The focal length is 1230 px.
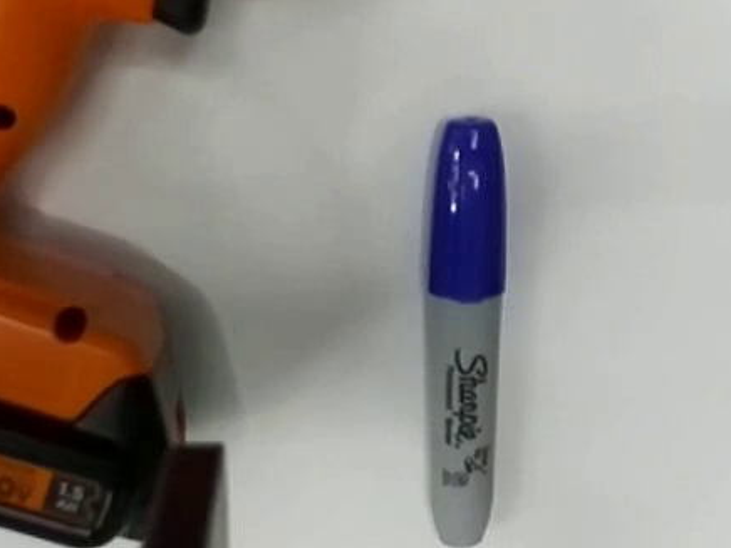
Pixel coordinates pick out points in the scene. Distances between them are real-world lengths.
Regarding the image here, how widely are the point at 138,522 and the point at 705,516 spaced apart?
0.191m

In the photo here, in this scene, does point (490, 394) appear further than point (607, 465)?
No

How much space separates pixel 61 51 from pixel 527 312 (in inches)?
6.14

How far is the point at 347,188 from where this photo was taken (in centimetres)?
35.1

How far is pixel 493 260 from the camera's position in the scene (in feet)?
1.127

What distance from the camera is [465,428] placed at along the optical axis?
1.185 feet

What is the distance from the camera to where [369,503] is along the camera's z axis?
0.386 metres

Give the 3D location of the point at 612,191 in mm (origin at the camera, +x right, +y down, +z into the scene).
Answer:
(71, -23, 359)

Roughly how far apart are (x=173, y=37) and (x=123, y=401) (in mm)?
101

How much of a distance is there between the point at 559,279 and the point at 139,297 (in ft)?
0.404

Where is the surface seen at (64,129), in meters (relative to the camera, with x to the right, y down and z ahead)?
(-0.083, -0.039, 0.338)

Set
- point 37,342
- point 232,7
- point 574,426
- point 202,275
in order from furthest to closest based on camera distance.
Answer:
1. point 574,426
2. point 202,275
3. point 232,7
4. point 37,342

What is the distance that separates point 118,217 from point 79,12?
7.3 centimetres

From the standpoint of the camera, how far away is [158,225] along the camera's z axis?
34.9cm

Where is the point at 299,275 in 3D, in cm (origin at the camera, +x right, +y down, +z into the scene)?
(-1.9, 0.1, 35.8)

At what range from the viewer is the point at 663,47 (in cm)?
34.6

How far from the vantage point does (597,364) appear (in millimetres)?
376

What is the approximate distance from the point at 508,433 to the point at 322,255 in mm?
83

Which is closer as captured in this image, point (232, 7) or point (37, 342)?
point (37, 342)

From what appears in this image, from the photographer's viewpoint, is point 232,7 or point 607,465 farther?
point 607,465

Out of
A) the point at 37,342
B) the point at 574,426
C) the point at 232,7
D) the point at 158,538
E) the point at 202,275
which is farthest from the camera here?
the point at 574,426

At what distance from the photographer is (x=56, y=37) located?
0.953 ft

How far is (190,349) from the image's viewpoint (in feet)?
1.190
